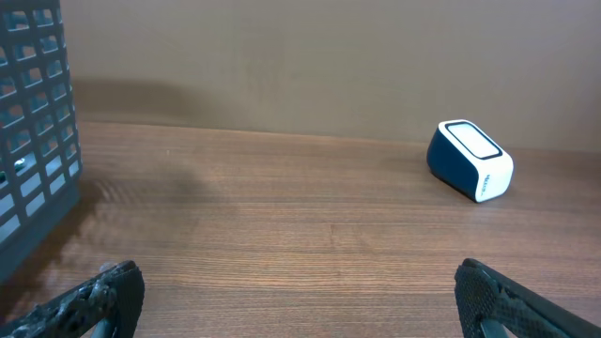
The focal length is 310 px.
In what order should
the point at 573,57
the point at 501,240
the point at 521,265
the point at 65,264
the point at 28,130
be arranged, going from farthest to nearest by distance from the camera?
the point at 573,57 → the point at 501,240 → the point at 521,265 → the point at 65,264 → the point at 28,130

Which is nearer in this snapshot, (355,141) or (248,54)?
(248,54)

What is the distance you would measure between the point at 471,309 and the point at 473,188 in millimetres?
424

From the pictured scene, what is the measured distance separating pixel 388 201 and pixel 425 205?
56 millimetres

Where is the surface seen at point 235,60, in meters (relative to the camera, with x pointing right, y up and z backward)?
(-0.121, 0.199, -0.555)

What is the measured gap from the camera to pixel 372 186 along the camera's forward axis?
475 millimetres

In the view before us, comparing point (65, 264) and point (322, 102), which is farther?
point (322, 102)

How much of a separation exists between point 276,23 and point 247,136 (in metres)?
0.208

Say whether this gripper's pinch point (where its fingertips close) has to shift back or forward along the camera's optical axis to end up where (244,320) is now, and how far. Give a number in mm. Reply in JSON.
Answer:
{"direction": "forward", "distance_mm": 167}

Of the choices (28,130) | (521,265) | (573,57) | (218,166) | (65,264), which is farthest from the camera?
(573,57)

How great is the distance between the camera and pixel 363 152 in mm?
577

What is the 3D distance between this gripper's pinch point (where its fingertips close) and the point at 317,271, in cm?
23.4

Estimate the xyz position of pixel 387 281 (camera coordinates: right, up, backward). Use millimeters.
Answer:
(89, -116, -315)

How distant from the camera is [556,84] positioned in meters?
0.603

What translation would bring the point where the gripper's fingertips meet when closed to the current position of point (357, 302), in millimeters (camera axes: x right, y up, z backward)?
(54, -93, -193)

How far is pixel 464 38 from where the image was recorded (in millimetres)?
550

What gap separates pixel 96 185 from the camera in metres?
0.407

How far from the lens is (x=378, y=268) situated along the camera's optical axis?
330 millimetres

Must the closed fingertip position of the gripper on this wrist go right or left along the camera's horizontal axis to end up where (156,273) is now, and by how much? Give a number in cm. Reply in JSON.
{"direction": "left", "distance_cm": 14.0}

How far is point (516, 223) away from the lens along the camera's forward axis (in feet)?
1.397

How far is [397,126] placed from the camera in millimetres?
637

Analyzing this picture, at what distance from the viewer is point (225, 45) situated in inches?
21.31

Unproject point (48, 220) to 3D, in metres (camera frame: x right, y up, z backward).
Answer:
(-0.269, -0.054, -0.320)

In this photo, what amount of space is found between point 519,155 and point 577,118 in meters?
0.150

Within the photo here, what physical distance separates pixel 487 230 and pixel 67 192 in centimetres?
52.5

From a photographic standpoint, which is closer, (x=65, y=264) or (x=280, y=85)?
(x=65, y=264)

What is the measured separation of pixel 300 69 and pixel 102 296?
1.780 feet
